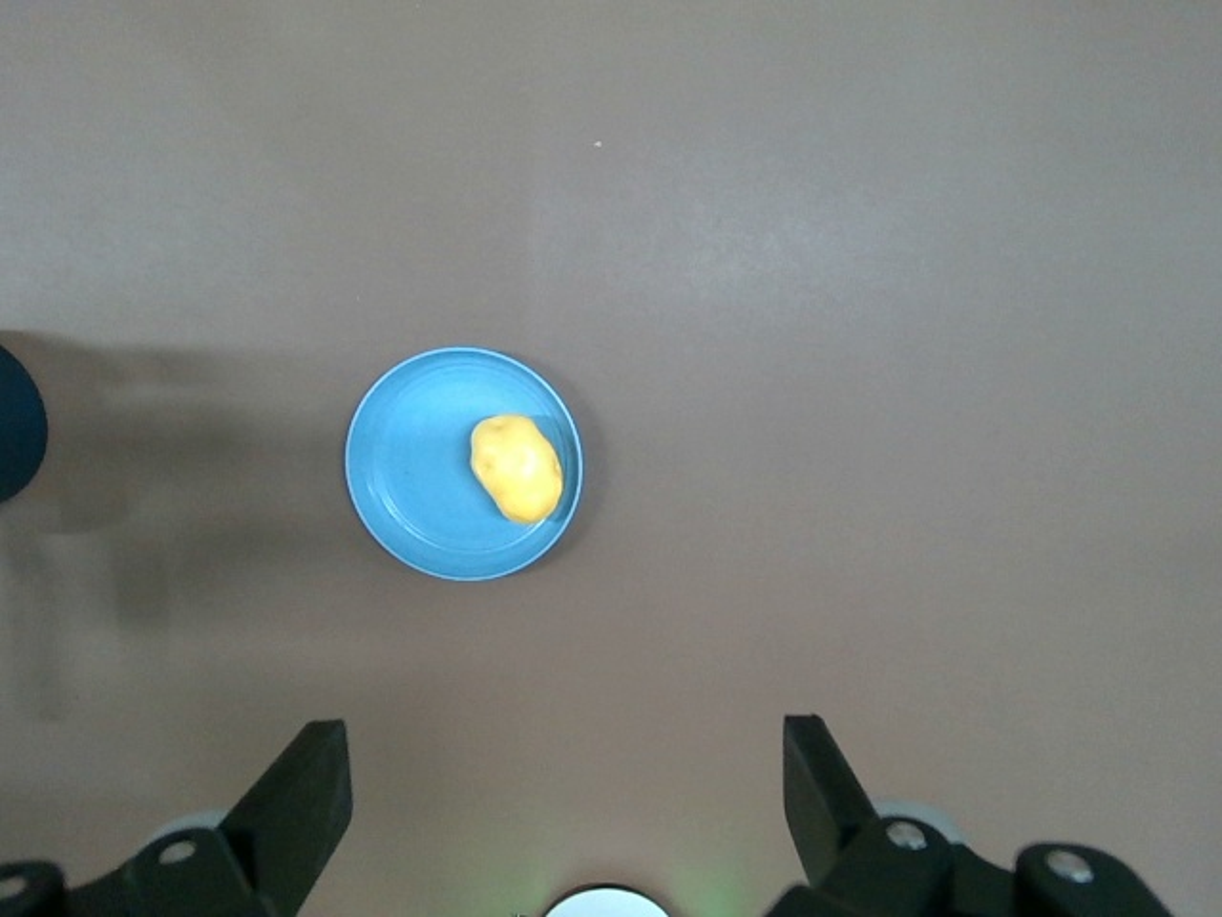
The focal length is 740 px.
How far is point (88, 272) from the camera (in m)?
0.615
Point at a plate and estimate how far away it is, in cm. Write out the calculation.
Pixel: (422, 501)
Edge pixels: (346, 464), (581, 464)
Size in pixels = 581 − 346 = 235 px
True size ≈ 19.8 cm
Depth = focal length × true size ÷ size in pixels = 740 × 19.8 ÷ 235 = 62.3 cm
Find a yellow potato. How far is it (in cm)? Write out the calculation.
Pixel: (516, 463)
Edge pixels: (485, 421), (550, 512)
Size in pixels = √((550 − 485)² + (512 − 421)²) = 112 px
True size ≈ 9.2 cm
Depth = focal length × true size ÷ size in pixels = 740 × 9.2 ÷ 112 = 60.8 cm
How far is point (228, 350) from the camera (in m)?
0.627
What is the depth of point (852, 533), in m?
0.654
